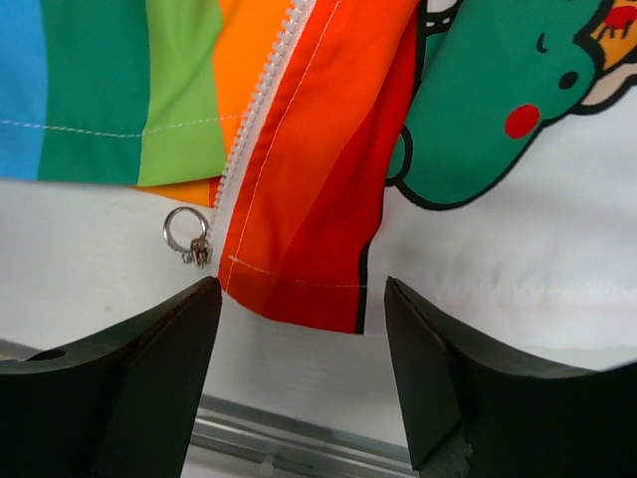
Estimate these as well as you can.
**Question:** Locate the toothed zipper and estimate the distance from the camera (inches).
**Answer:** (261,90), 5.4 inches

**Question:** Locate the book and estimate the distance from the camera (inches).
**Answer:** There isn't a book in this view.

